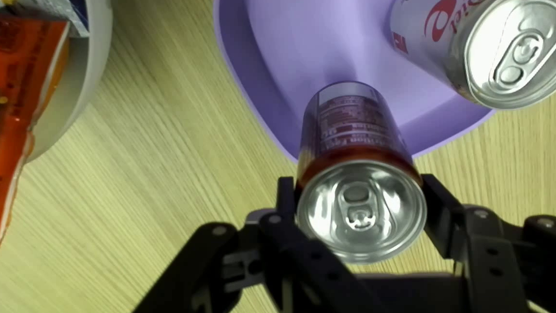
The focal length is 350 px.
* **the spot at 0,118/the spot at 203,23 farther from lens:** the spot at 203,23
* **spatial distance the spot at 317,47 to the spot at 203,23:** 8.1 cm
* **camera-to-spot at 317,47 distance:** 25.2 cm
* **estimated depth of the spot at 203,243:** 11.0 cm
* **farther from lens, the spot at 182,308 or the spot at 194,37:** the spot at 194,37
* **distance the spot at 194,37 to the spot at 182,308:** 20.8 cm
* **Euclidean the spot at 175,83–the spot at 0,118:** 11.3 cm
